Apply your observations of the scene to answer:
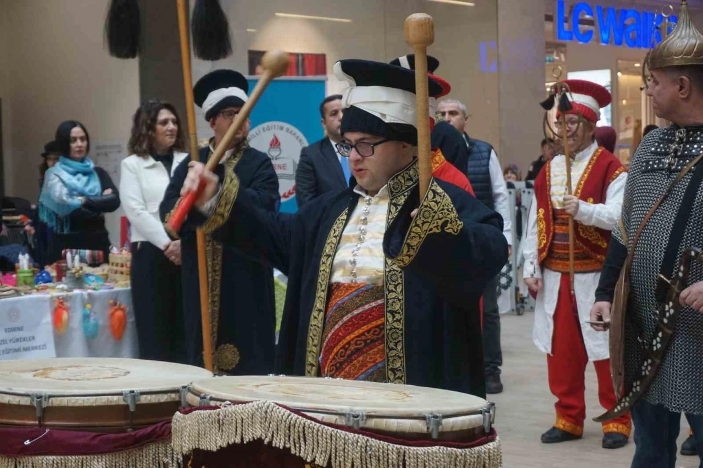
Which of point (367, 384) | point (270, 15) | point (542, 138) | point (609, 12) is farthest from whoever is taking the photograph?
point (609, 12)

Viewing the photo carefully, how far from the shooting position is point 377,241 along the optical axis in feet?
9.70

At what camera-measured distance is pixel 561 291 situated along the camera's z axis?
5371 mm

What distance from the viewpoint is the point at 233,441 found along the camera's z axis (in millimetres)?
2182

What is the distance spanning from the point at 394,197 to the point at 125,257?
3492 mm

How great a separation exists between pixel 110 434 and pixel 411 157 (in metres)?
1.15

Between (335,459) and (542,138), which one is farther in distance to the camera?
(542,138)

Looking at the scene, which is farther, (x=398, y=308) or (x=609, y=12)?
(x=609, y=12)

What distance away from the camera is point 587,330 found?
208 inches

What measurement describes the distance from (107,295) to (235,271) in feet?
4.39

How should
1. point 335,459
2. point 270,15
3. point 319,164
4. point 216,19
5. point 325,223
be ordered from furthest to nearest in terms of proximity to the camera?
point 270,15, point 319,164, point 216,19, point 325,223, point 335,459

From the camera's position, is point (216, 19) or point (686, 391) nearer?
point (686, 391)

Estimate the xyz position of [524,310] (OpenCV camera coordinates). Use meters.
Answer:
(1.85, 0.81, 10.93)

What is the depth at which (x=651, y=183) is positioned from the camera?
11.1ft

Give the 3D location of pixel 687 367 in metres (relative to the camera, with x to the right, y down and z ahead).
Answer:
(1.06, 0.42, 3.23)

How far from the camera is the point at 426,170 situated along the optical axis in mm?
2459

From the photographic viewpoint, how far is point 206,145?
531 centimetres

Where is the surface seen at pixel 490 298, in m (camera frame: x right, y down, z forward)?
(0.98, 0.46, 7.21)

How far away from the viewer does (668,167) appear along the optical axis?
3332 millimetres

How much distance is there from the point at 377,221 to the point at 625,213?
3.43ft

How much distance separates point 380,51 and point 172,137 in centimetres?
716

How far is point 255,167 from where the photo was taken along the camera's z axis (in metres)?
4.89

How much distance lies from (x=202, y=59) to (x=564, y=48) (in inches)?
465
